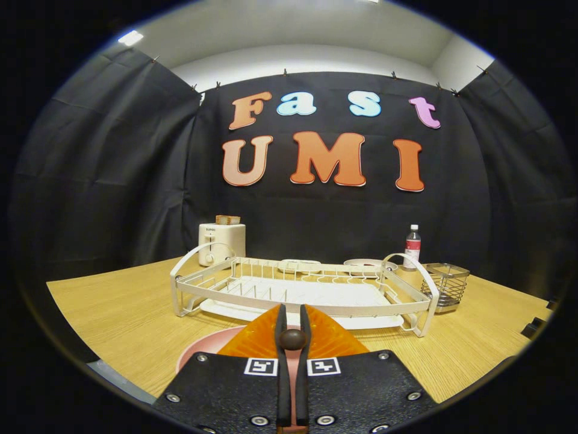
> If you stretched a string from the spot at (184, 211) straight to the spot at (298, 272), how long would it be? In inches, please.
31.1 in
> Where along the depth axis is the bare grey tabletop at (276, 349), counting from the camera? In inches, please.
No bare grey tabletop in view, so I can't say.
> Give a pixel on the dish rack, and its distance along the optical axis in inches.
(304, 289), 16.6 in
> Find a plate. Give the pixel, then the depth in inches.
(204, 346), 6.7 in
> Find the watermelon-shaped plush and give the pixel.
This image doesn't seem to have a watermelon-shaped plush in it.
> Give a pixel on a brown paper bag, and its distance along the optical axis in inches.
There isn't a brown paper bag in this view.
